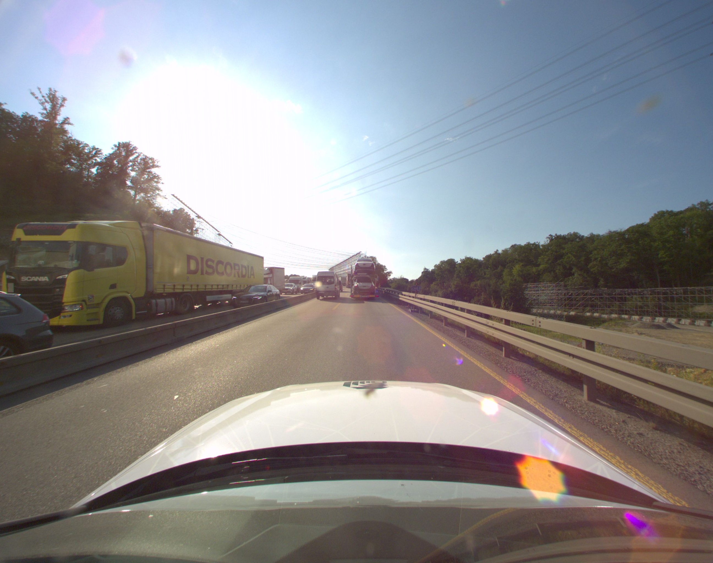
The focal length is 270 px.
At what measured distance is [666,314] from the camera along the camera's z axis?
3048 inches

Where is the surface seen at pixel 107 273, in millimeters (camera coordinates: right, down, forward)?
(-8795, -221, 9248)

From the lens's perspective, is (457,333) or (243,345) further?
(457,333)

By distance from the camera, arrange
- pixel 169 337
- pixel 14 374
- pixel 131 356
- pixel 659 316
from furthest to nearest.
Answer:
pixel 659 316, pixel 169 337, pixel 131 356, pixel 14 374

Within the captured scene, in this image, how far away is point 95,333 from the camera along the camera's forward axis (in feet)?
27.1

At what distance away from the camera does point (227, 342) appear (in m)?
6.91

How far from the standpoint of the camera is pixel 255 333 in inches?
321

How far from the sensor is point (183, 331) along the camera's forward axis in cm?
741

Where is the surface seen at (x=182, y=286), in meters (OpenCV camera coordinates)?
(-8.76, 0.29, 13.03)

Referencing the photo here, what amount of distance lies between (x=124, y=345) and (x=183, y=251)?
9.01 m

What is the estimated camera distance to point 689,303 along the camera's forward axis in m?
79.0

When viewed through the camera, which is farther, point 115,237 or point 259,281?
point 259,281

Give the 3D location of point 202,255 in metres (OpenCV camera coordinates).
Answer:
(-8.87, -1.34, 14.84)

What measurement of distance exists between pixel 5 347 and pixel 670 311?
12063cm

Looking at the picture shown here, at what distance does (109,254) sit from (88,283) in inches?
54.3

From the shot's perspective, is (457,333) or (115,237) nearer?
(457,333)

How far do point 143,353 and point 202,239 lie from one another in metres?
10.5

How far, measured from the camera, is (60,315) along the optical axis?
17.8 feet

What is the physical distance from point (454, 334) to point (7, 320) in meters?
9.38

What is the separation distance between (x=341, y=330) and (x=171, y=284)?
9.14m

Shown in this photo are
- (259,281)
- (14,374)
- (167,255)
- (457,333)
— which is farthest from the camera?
(259,281)

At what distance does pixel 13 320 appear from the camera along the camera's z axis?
4.66 m

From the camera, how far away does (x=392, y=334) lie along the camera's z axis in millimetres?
7707
